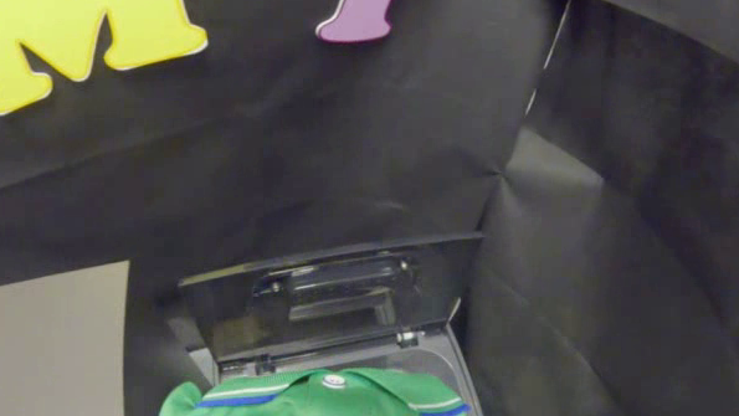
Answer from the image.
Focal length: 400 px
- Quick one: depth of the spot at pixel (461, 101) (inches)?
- Estimated at 30.2 in.
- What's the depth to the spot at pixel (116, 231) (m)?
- It's roughly 0.734 m from the lens.
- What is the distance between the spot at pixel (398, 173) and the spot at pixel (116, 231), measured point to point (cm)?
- It comes to 63.5 cm.
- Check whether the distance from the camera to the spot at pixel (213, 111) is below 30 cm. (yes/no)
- No
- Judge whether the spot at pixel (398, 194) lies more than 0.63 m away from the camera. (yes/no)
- Yes
